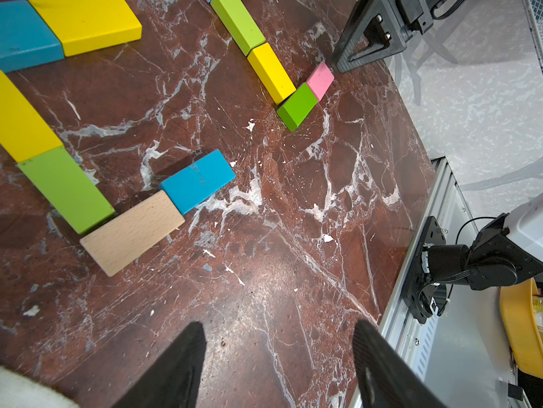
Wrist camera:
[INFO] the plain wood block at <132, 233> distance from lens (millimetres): 164
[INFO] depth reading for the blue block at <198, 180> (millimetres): 197
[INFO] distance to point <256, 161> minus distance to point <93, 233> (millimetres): 100
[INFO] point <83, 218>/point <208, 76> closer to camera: point <83, 218>
